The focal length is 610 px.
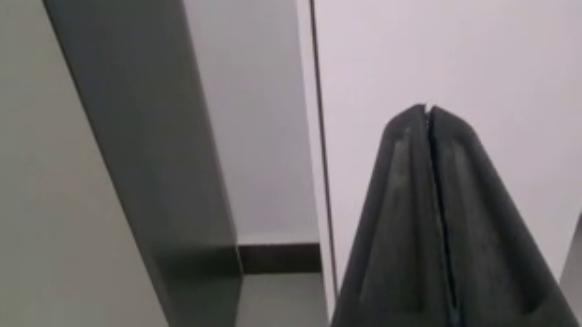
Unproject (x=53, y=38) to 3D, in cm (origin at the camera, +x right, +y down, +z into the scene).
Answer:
(-15.5, -8.3, 43.0)

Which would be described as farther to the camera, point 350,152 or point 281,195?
point 281,195

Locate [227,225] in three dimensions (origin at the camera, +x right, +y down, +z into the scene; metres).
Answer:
(-0.084, 0.084, 0.862)

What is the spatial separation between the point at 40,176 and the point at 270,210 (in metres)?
0.40

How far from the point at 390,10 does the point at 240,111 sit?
1.260 feet

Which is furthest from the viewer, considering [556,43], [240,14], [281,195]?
[281,195]

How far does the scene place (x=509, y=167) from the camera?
0.48 m

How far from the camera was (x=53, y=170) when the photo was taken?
20.04 inches

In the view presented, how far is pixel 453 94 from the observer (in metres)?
0.44

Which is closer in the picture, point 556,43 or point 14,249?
point 556,43

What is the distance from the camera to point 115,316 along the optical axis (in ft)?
2.09

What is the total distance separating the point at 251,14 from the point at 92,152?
25.9cm

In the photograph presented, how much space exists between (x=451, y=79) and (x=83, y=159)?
0.942 ft

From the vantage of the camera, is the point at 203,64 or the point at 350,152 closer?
the point at 350,152

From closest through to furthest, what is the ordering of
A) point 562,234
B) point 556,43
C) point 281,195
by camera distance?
point 556,43, point 562,234, point 281,195

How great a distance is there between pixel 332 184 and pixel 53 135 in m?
0.21

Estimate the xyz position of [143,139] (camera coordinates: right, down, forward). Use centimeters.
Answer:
(-12.7, -2.1, 56.2)

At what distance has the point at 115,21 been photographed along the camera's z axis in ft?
1.64

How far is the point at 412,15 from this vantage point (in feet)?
1.30

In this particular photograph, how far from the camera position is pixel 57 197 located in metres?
0.53

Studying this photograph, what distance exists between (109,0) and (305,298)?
1.836 ft

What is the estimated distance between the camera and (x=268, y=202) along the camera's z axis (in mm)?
862

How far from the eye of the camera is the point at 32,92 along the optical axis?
18.09 inches
